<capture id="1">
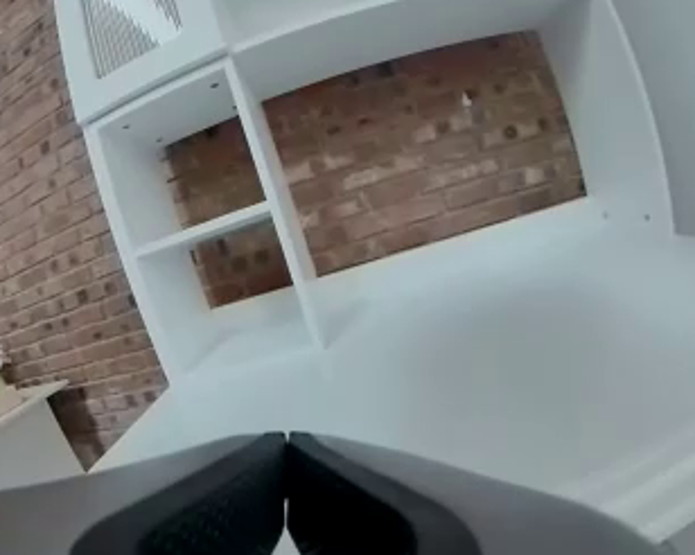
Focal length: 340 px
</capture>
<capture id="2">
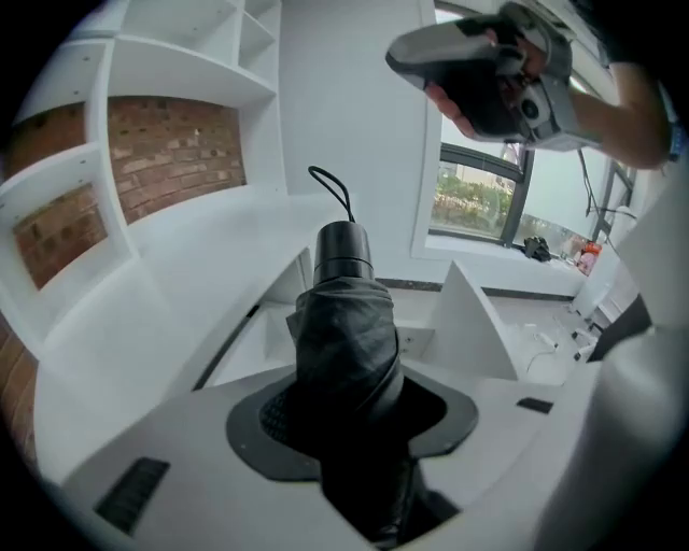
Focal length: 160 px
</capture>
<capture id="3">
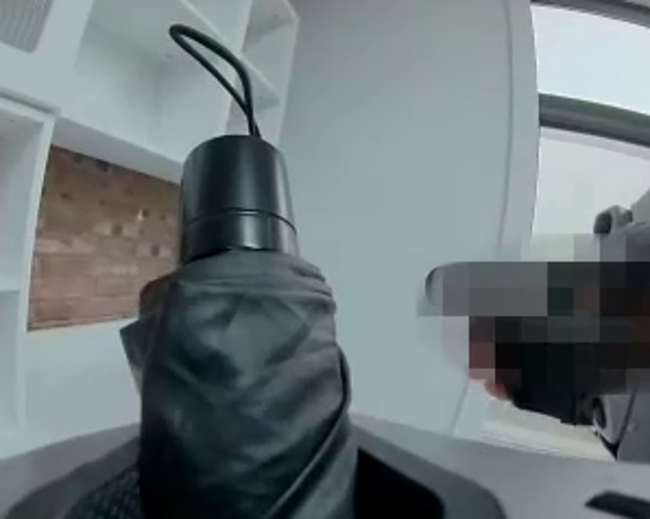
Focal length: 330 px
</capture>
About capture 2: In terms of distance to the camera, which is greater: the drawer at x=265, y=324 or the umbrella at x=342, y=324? The drawer.
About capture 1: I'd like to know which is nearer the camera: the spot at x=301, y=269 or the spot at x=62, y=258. The spot at x=301, y=269.
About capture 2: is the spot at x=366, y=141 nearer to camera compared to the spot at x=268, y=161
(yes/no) No.
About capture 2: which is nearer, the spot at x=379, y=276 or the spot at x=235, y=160 The spot at x=235, y=160.
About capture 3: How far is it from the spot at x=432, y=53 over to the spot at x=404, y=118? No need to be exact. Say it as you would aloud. Thirty centimetres.
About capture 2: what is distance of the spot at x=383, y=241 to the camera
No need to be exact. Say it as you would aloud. One hundred fifteen centimetres.
